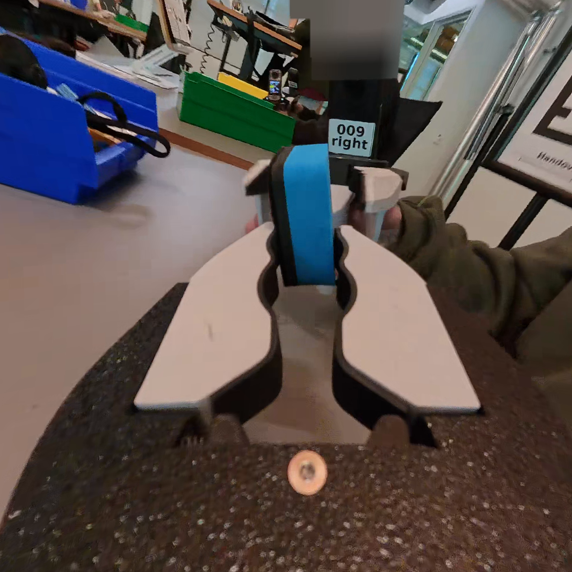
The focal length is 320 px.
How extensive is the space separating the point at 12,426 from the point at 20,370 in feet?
0.109

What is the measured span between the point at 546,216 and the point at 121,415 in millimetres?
3131

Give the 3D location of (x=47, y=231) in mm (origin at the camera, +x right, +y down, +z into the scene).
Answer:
(-204, -51, 288)

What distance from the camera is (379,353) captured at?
73 millimetres

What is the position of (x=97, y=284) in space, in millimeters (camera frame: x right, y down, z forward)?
(-143, -4, 258)

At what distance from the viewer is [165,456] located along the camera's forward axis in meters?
0.056

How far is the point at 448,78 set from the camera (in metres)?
3.233

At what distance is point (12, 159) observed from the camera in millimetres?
300

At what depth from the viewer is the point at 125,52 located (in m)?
3.974

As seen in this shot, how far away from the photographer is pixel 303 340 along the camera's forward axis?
0.287 metres

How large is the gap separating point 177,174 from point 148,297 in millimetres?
306

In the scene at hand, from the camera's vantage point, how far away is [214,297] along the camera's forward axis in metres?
0.091

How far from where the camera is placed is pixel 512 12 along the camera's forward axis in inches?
111.49

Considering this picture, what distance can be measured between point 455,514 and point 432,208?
36.2 centimetres

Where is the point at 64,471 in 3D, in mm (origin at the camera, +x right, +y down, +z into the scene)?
(-36, 30, 59)

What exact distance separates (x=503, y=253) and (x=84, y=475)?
0.436 m

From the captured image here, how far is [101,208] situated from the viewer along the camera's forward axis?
34.5 cm

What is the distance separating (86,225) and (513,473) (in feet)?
1.167
